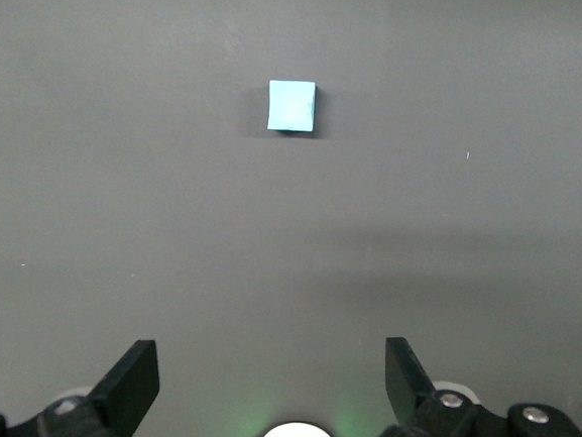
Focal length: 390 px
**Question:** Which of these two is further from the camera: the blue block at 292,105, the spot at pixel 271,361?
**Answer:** The spot at pixel 271,361 is further away.

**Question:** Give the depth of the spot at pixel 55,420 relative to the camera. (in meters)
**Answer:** The depth is 0.103 meters.

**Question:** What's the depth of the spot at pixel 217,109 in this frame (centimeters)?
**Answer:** Estimated at 56.1 centimeters.

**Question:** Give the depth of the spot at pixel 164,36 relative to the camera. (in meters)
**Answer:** 0.543 meters or so.

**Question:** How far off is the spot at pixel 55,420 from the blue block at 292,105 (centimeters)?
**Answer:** 44.7 centimeters or so.

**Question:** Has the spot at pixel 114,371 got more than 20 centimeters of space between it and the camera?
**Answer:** No

